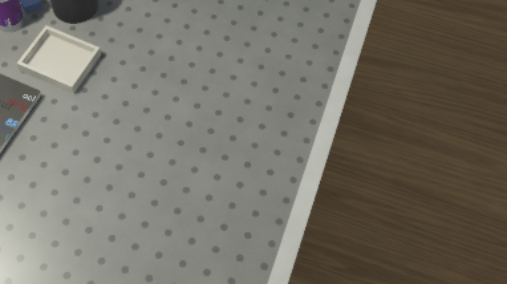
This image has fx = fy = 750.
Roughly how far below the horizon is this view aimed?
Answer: 60°
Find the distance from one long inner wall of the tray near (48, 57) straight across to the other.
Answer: 7 centimetres
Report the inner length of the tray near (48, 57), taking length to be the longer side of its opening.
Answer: 9 centimetres
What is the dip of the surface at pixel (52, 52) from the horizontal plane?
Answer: 0°
